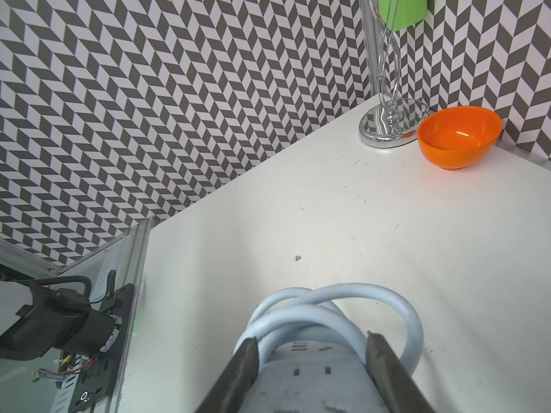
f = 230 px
For this image, is the point at (x=137, y=142) less than 200 mm away from the camera? Format: JSON
Answer: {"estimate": false}
What is the distance between the camera and the point at (x=149, y=212) in millimetres? No need to be exact. Format: JSON
Answer: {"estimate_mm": 667}
Which is at less depth: the point at (x=185, y=24) or the point at (x=357, y=16)? Format: JSON
Answer: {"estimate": "point at (x=185, y=24)"}
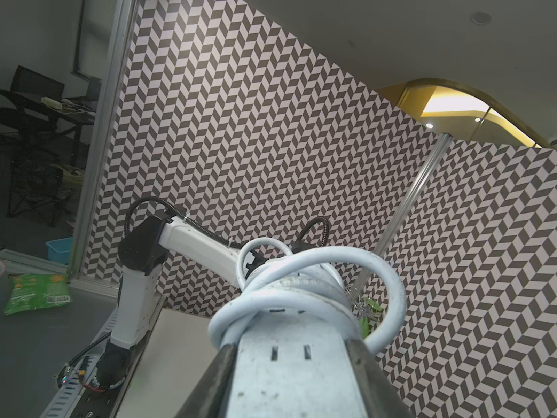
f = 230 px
For this image, is the point at (x=361, y=391) less than 140 mm away from the camera? Format: JSON
Answer: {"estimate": true}
What is the distance between the camera and the point at (x=250, y=138) in millimetres? No need to be exact. Format: JSON
Answer: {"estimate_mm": 745}
Which is at less depth: the point at (x=539, y=382) or the point at (x=441, y=259)? Format: JSON
Answer: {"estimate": "point at (x=539, y=382)"}
